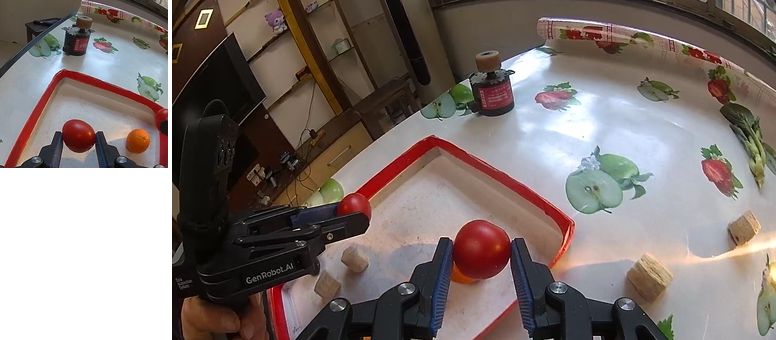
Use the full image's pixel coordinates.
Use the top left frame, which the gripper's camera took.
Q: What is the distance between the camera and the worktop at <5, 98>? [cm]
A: I'd say 17.6 cm.
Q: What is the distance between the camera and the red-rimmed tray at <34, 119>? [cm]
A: I'd say 15.4 cm.
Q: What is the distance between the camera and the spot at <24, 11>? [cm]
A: I'd say 126.7 cm.
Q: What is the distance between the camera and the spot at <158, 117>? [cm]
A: I'd say 14.2 cm.
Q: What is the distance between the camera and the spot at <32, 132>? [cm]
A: I'd say 16.0 cm.
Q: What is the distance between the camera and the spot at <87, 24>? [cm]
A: I'd say 26.2 cm.
